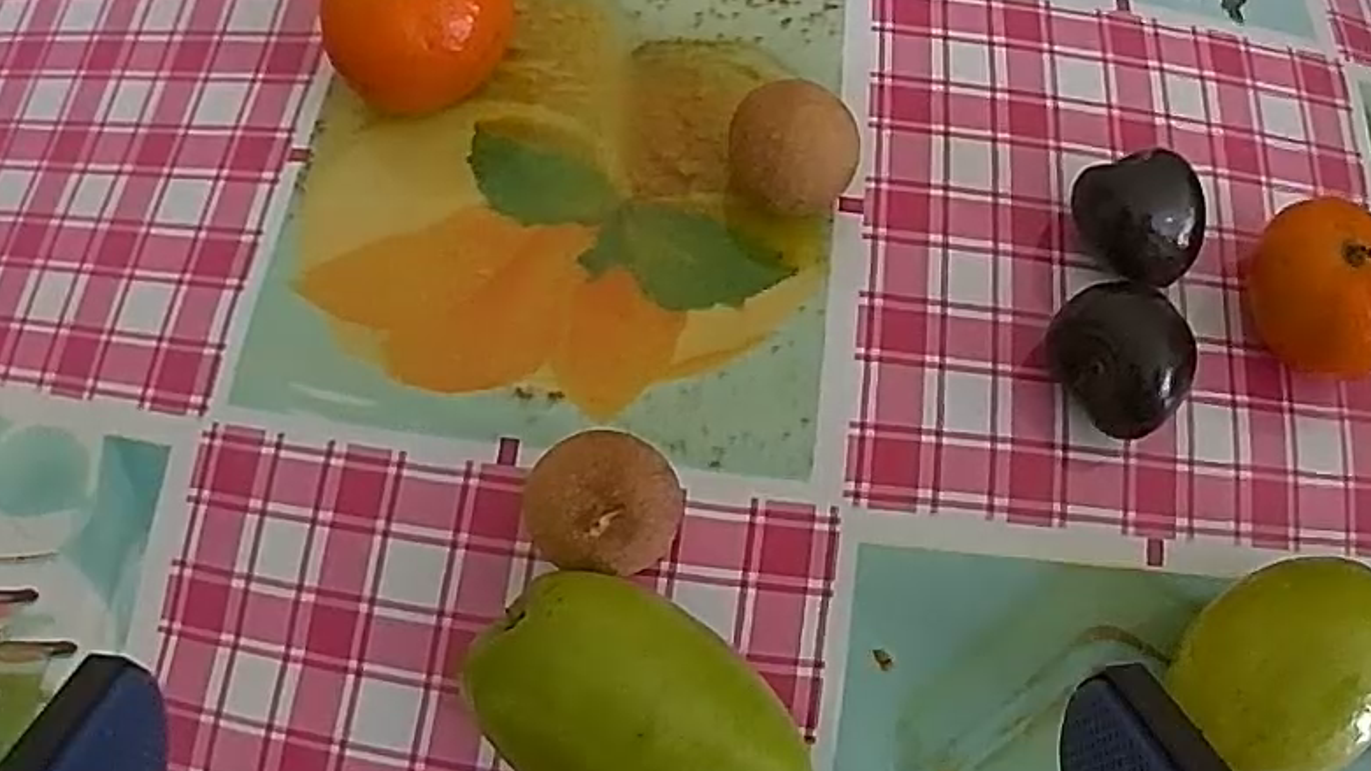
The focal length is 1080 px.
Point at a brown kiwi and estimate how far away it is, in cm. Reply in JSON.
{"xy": [601, 503], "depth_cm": 16.7}
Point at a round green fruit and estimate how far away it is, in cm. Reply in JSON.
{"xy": [1292, 661], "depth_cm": 13.9}
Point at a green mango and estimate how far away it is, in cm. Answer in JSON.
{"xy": [631, 717], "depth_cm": 14.5}
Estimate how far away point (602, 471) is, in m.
0.169
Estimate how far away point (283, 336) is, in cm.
20.5
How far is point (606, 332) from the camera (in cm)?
20.0
